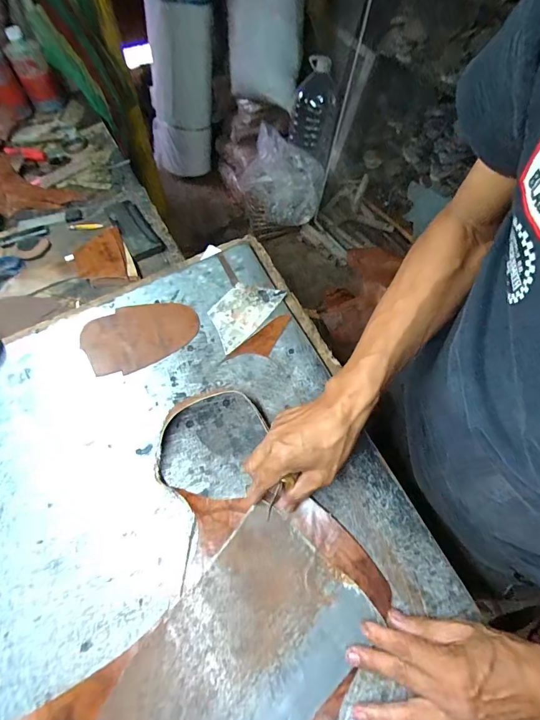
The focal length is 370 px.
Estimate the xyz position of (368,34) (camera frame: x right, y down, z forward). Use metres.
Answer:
(0.341, -1.123, 1.295)

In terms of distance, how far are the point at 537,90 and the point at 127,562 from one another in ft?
1.650

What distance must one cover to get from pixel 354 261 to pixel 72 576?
151.5 centimetres

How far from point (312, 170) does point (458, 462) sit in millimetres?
1511

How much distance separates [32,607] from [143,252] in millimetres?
492

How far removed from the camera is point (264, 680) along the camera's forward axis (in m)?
0.341

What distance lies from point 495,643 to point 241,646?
0.719 ft

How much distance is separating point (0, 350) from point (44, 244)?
21.8 centimetres

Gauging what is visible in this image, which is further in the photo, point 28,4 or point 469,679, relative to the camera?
point 28,4

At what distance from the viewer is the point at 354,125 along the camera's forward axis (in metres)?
1.584

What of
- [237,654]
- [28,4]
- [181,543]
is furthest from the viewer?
[28,4]

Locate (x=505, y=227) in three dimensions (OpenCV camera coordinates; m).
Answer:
(0.189, -0.106, 0.301)

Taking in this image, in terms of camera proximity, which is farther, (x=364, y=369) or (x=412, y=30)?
(x=412, y=30)

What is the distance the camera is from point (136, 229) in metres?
0.651

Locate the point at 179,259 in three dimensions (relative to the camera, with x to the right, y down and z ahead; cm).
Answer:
(-15.4, -17.1, 63.6)

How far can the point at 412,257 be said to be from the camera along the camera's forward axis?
1.260ft

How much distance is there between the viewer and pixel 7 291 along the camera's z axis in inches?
23.38

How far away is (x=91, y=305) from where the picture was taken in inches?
22.15

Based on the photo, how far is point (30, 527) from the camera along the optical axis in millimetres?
414

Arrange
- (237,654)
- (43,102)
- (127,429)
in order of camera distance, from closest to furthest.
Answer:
1. (237,654)
2. (127,429)
3. (43,102)

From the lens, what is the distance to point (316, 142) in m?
1.605

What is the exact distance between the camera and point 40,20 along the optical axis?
0.771 metres
